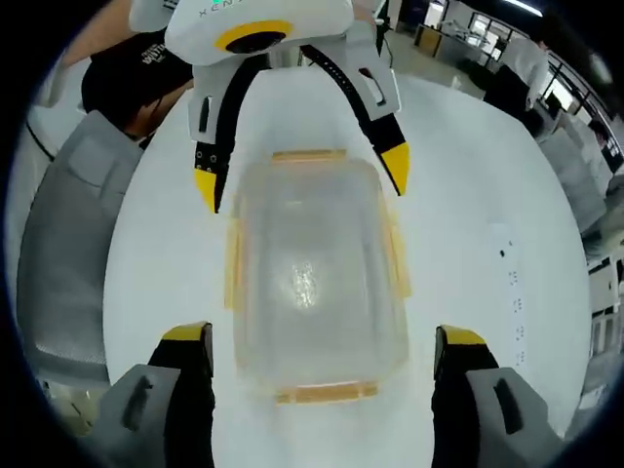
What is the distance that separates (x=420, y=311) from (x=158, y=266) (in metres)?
0.30

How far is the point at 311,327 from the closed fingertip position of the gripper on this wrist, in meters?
0.06

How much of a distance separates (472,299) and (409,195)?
0.495ft

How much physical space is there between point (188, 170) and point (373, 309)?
297 mm

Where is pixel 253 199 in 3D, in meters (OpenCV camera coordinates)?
(-0.075, -0.043, 0.224)

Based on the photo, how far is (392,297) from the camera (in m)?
0.19

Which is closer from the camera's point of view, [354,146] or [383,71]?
[383,71]

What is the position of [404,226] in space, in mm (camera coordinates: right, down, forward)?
(94, -12, 217)

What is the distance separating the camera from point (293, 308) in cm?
18.0

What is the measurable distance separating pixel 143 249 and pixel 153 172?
0.14 meters

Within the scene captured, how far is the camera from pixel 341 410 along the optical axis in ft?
0.47

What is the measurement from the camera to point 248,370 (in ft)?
0.51

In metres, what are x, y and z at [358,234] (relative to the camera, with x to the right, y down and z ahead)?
(0.040, -0.003, 0.212)

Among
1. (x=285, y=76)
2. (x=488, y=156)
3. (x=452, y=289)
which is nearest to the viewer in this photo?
(x=452, y=289)

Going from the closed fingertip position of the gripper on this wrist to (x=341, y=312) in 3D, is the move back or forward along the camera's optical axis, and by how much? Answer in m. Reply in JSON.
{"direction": "forward", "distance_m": 0.052}

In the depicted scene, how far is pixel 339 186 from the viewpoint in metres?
0.23

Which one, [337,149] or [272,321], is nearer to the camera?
[272,321]

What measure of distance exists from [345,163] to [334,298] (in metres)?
0.16

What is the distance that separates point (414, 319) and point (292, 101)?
372 mm

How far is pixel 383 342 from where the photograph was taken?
169 mm

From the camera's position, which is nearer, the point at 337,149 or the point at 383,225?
the point at 383,225

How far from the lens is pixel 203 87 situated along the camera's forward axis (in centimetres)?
8.6

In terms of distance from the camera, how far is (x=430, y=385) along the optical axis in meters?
0.15

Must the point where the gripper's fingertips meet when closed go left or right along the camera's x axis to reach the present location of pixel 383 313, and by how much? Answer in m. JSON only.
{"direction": "right", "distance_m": 0.049}

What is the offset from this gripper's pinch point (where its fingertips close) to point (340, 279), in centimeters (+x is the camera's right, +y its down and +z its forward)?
(0.9, -1.6, 6.5)

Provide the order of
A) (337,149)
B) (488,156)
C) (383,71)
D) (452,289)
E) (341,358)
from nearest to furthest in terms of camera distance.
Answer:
(383,71)
(341,358)
(452,289)
(337,149)
(488,156)

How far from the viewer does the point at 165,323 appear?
16.6cm
